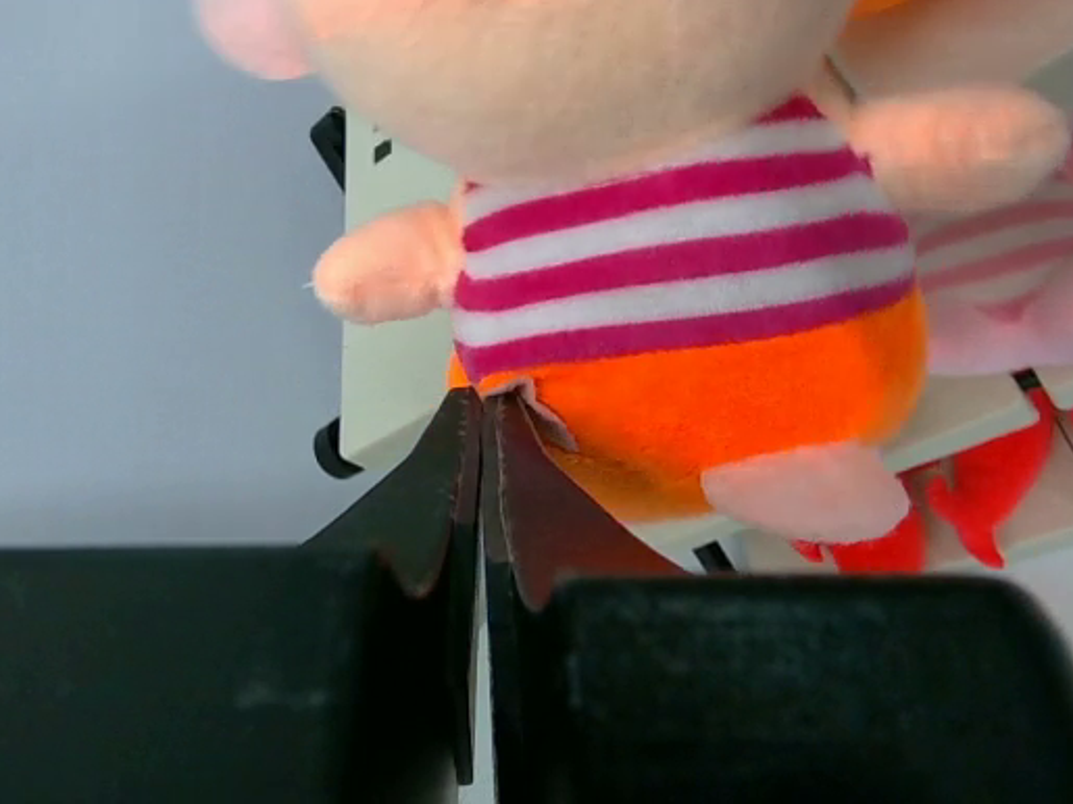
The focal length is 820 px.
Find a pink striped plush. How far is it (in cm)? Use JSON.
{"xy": [765, 236], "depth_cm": 12.6}
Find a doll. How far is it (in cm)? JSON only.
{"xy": [588, 3], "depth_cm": 11.6}
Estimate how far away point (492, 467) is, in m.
0.103
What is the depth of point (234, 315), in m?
0.571
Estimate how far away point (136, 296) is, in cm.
53.3
